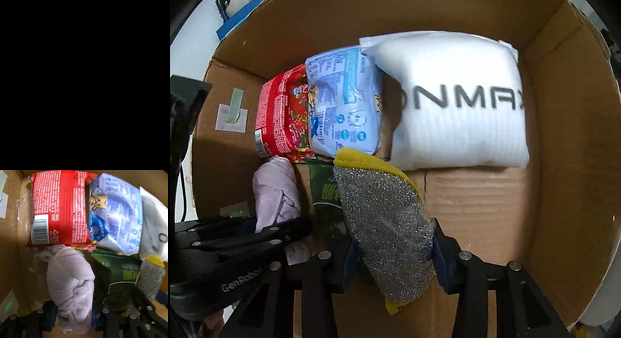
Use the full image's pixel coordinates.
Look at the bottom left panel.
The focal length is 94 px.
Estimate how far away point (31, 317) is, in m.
0.067
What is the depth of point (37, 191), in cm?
7.8
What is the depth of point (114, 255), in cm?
13.1
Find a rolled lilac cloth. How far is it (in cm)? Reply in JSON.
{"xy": [70, 285], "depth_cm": 8.2}
